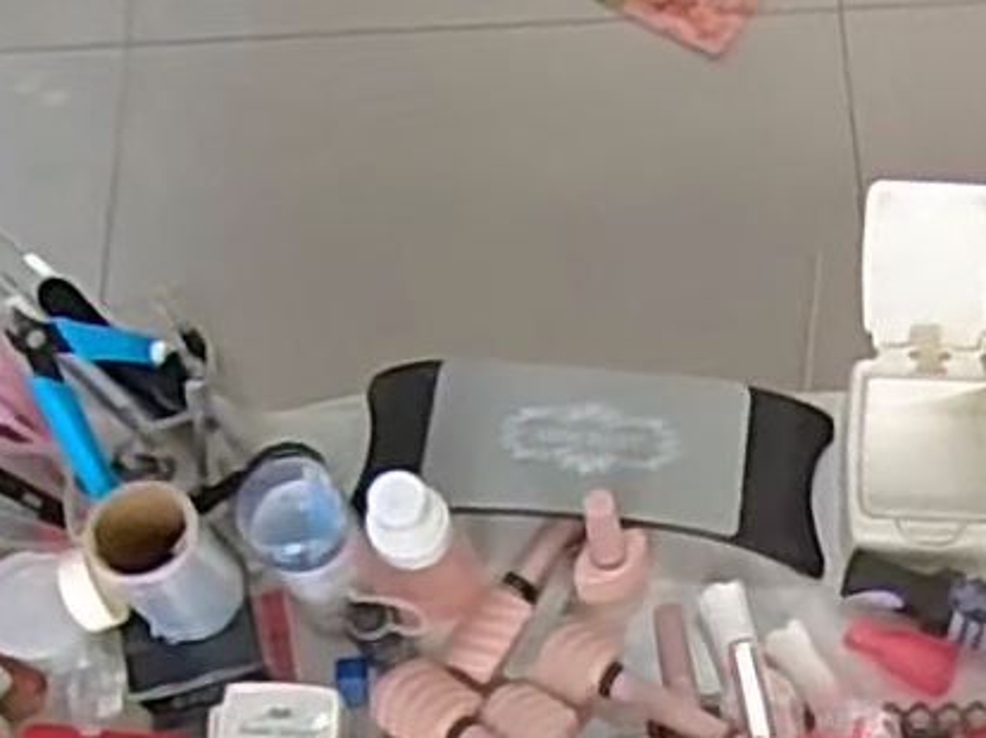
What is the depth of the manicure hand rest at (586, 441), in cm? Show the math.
Endpoints: (369, 423), (814, 483)
Actual size ≈ 20.4 cm
Size in pixels = √((814 - 369)² + (483 - 423)²) = 449 px
Focal length ≈ 1580 px
Depth = focal length × actual size / size in pixels = 1580 × 20.4 / 449 = 71.8 cm
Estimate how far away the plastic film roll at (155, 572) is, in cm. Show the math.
Endpoints: (109, 492), (218, 633)
Actual size ≈ 7.1 cm
Size in pixels = √((218 - 109)² + (633 - 492)²) = 178 px
Depth = focal length × actual size / size in pixels = 1580 × 7.1 / 178 = 63.0 cm
